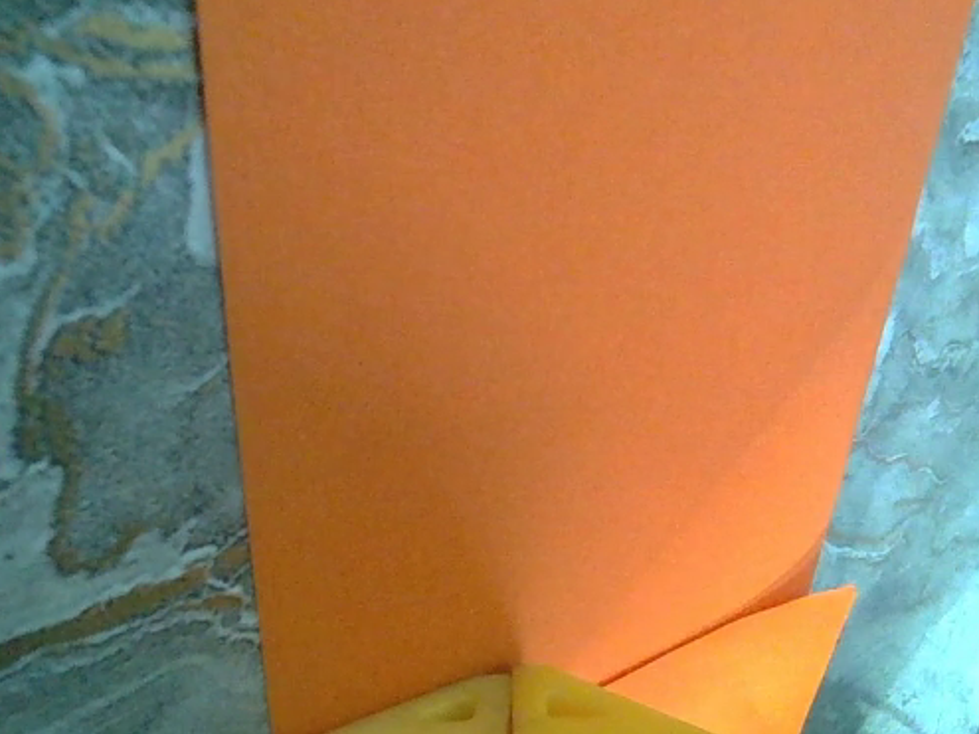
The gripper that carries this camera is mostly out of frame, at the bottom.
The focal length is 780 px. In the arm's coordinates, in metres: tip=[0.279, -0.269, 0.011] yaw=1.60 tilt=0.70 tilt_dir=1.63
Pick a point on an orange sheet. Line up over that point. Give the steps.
Orange sheet: at (566, 208)
Spot straight below the gripper: (499, 709)
Error right in the image ≈ 0.007 m
Error up in the image ≈ 0.058 m
Image right, in the arm's axes = (cos(yaw), sin(yaw)) = (cos(1.60), sin(1.60)) = (-0.029, 1.000)
Image up, in the arm's axes = (-sin(yaw), cos(yaw)) = (-1.000, -0.029)
Move = error right · image right + error up · image up = 0.007 · (-0.029, 1.000) + 0.058 · (-1.000, -0.029) = (-0.058, 0.005) m
Goal = tip + move = (0.279, -0.269) + (-0.058, 0.005) = (0.221, -0.264) m
Distance to move = √((-0.058)² + 0.005²) = 0.058 m
Lined up before the move (within 0.02 m)? 0.058 ≥ 0.02, so no
